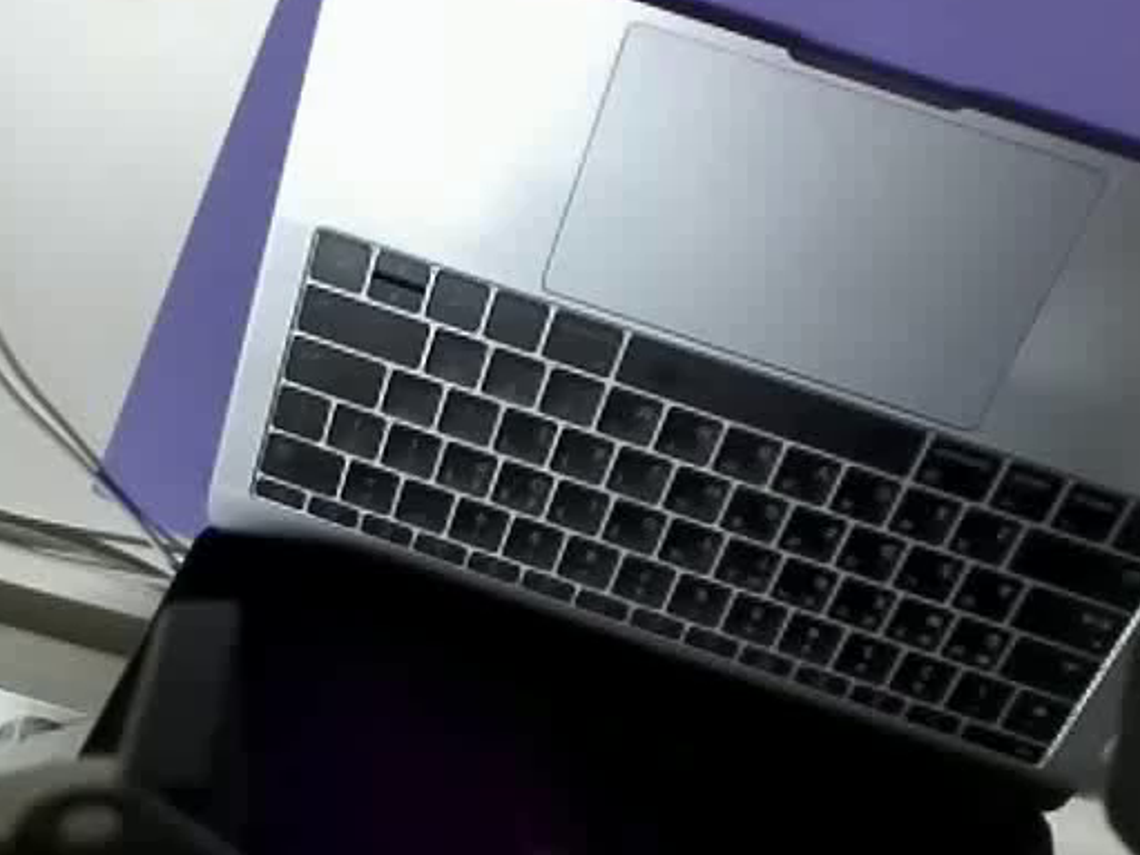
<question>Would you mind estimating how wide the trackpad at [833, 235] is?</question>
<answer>8.2 centimeters.</answer>
